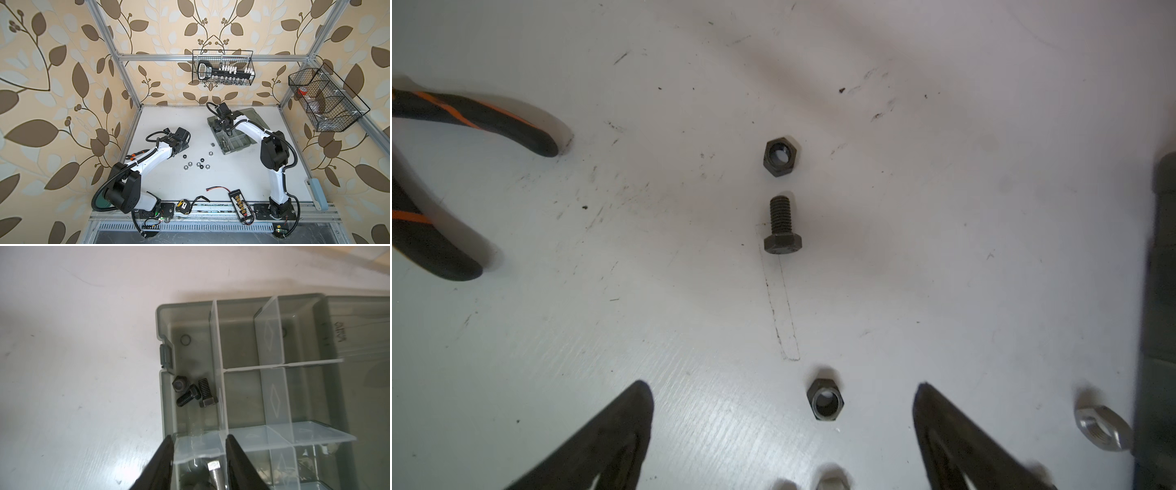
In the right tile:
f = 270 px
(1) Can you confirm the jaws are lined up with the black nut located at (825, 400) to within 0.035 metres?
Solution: Nope
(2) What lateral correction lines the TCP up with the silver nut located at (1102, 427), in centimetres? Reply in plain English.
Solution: The sideways correction needed to align the end effector with the silver nut located at (1102, 427) is 21.8 centimetres to the right.
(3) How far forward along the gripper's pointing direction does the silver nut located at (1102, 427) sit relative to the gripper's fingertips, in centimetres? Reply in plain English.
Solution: Along the gripper's pointing direction, the silver nut located at (1102, 427) lies ahead of the fingertips by 5.0 centimetres.
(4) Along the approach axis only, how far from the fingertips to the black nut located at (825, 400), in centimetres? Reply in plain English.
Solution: Looking down the gripper's axis, the fingertips are behind the black nut located at (825, 400) by 5.8 centimetres.
